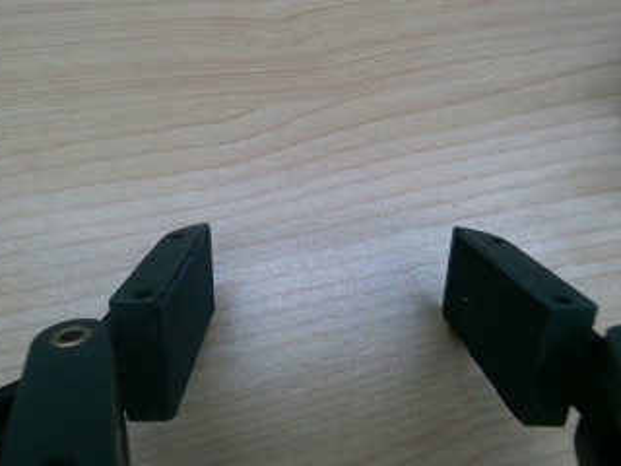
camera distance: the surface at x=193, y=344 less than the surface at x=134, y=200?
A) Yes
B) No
A

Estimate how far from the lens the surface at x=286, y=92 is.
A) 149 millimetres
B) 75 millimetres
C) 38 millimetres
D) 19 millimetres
A

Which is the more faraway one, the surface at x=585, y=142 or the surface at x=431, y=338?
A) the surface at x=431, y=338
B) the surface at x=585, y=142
B

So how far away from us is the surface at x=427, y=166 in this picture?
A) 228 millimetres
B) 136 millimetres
B

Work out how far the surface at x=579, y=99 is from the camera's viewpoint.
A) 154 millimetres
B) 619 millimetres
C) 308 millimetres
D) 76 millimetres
A

